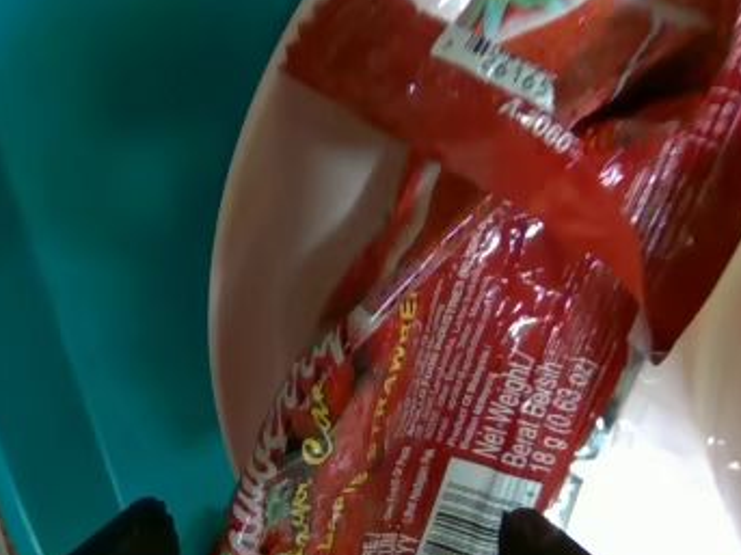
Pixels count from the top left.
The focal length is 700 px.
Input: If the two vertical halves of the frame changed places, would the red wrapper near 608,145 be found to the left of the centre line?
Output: yes
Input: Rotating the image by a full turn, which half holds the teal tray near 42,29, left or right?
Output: left
